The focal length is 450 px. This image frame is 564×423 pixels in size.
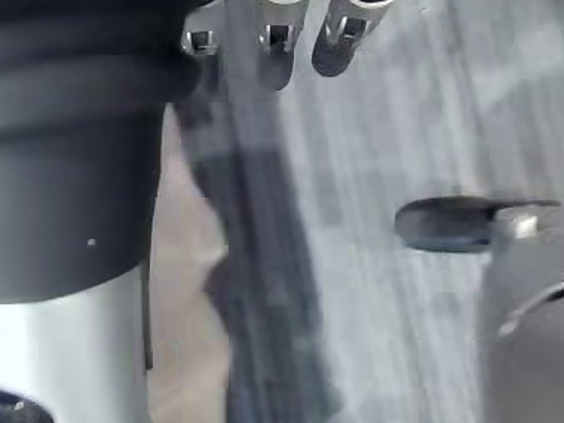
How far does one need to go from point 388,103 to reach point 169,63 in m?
0.62

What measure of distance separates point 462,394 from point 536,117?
355 millimetres

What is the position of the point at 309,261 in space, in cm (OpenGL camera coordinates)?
(3.8, -7.2, -66.6)

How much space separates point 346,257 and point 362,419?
21.6cm

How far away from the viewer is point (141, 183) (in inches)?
2.39

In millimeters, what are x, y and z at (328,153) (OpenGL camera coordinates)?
(67, 86, -664)

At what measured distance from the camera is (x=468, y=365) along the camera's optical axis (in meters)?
0.61

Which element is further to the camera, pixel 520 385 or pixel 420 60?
pixel 420 60

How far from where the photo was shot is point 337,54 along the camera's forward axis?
17.3cm

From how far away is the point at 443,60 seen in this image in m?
0.63

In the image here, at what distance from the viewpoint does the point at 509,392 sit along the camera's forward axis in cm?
17.2

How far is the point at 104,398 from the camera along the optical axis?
62 mm

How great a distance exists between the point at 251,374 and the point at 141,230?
66.4 cm

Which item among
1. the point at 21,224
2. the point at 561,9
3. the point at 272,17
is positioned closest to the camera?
the point at 21,224

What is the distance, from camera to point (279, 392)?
2.197 ft

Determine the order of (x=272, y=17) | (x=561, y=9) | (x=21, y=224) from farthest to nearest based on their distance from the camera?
(x=561, y=9)
(x=272, y=17)
(x=21, y=224)

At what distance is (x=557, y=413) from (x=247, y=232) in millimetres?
559

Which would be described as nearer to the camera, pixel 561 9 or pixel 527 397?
pixel 527 397

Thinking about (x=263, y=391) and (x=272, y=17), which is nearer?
(x=272, y=17)

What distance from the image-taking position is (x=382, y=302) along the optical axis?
0.64 m

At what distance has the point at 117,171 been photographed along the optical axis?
0.06 meters

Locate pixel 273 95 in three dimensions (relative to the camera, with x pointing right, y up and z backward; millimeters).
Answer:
(-13, 181, -691)
